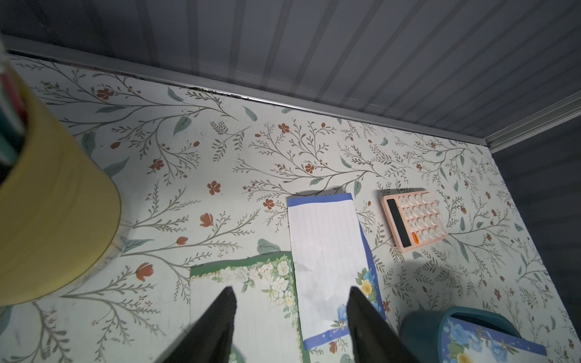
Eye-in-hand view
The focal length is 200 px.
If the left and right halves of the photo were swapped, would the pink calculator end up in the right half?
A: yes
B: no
B
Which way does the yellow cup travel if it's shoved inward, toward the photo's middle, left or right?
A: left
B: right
B
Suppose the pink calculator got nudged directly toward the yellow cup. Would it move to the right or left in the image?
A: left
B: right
A
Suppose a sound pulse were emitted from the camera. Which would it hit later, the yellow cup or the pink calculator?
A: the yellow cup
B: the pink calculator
B
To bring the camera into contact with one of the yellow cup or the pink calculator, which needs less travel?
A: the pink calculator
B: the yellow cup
B
